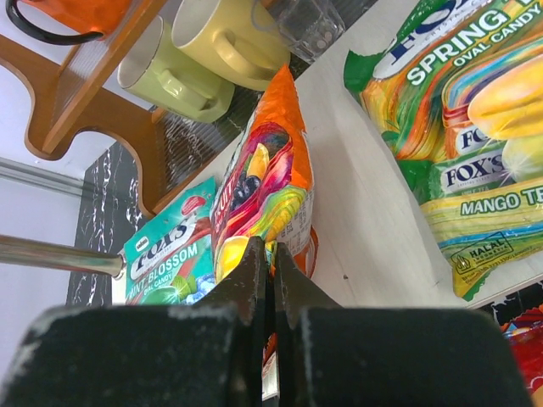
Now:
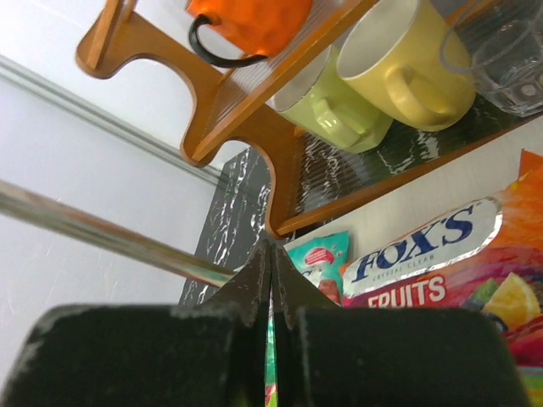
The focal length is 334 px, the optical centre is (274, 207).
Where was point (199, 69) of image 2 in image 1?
[31, 61]
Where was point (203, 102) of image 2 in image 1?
[42, 94]
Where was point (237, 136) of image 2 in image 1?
[90, 127]
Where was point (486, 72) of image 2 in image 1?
[288, 30]
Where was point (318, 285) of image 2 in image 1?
[195, 225]
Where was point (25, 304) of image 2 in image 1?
out of view
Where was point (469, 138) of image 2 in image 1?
hidden
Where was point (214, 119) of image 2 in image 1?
[59, 109]
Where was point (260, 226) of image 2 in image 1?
[136, 217]
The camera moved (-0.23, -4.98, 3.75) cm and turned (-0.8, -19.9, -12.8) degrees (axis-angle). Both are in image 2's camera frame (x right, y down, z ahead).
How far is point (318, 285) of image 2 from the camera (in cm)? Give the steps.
Same point in image 1: (195, 225)
Lens distortion: small
With the camera's turn undone = (195, 225) rotated by (0.8, 19.9, 12.8) degrees = (310, 215)
Disparity in y = 215 - 285 = -70 px
Pixels from centre = 215 - 207 = 8 px
Depth = (focal length * move down - pixels from centre * move ahead) / disparity = (334 * (-4.98) - 8 * 3.75) / (-70) = (-1663.32 - 30) / (-70) = -1693.32 / (-70) = 24.2 cm
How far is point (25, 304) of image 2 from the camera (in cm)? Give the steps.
Same point in image 1: out of view, so can't triangulate
Depth by eye ~ 56.8 cm
